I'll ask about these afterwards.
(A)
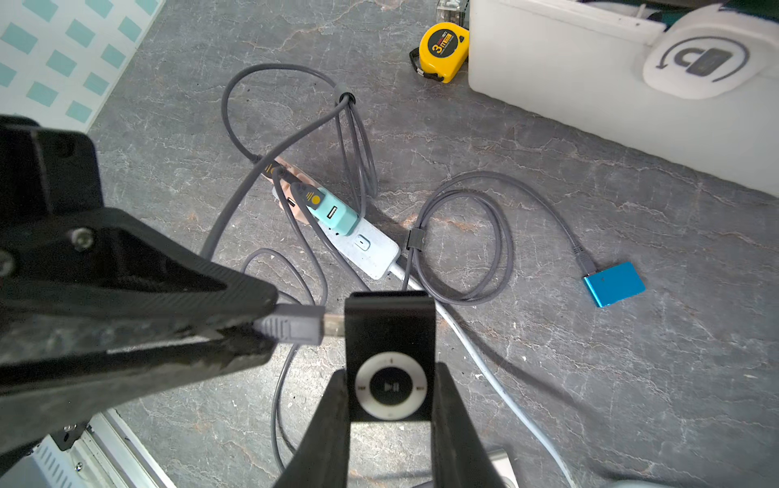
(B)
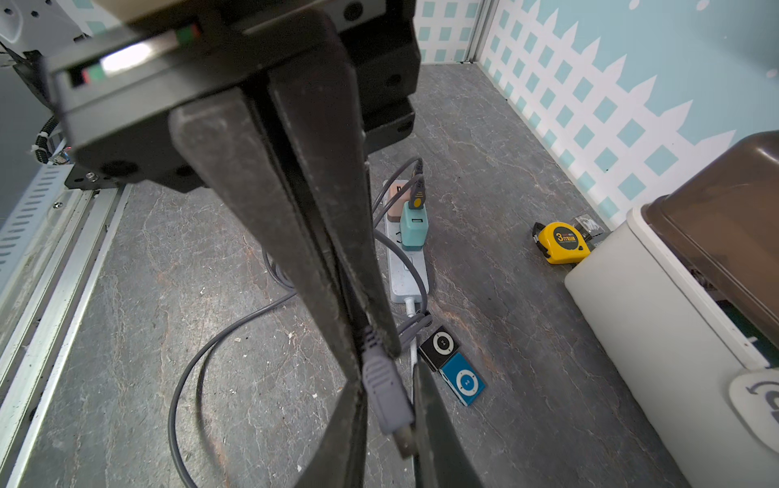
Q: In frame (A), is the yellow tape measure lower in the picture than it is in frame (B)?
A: no
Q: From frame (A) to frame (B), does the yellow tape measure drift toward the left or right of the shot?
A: right
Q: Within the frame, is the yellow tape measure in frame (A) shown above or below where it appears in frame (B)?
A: above
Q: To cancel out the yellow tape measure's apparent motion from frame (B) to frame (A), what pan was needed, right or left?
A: left
